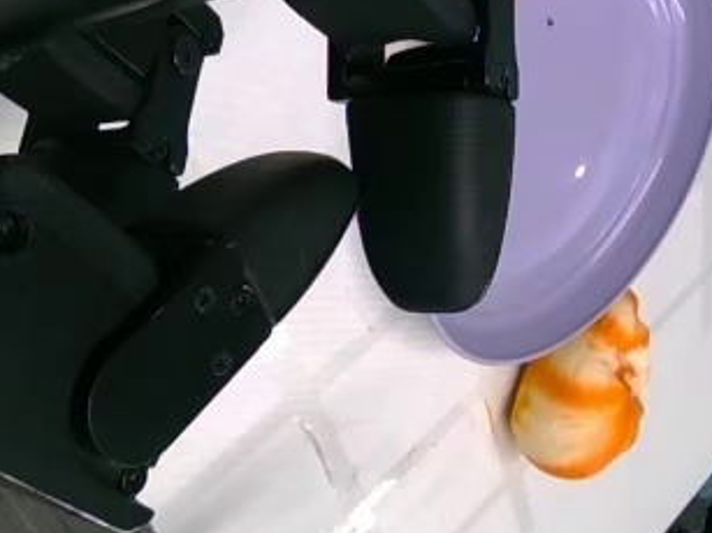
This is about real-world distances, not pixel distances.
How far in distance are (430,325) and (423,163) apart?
280 millimetres

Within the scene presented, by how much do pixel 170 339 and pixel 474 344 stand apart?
0.31m

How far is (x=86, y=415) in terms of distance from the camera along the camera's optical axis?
9.4 cm

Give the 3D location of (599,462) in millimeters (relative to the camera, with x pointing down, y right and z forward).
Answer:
(101, 126, 483)

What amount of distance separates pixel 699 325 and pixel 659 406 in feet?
0.21

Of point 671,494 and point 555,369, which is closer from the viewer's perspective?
point 555,369

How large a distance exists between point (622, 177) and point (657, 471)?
13.04 inches

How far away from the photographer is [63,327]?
0.307 ft

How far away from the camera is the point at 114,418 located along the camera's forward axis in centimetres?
9.8

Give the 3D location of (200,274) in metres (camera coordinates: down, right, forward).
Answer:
(0.001, -0.018, 0.108)

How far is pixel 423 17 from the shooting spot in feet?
0.41

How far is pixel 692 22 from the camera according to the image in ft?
1.37

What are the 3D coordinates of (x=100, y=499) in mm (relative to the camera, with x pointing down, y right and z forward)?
(24, -26, 99)

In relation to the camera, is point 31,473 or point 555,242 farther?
point 555,242

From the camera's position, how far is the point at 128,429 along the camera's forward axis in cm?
9.9

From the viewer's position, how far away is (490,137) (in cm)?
13.7

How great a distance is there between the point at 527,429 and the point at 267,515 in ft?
0.50

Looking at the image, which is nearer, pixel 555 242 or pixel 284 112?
pixel 284 112

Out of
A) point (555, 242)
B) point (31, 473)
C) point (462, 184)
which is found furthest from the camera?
point (555, 242)

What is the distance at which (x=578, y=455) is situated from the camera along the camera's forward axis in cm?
47.6

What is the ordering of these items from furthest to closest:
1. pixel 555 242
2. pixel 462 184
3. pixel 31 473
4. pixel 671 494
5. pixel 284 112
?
pixel 671 494, pixel 555 242, pixel 284 112, pixel 462 184, pixel 31 473

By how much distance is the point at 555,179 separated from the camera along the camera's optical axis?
0.42m
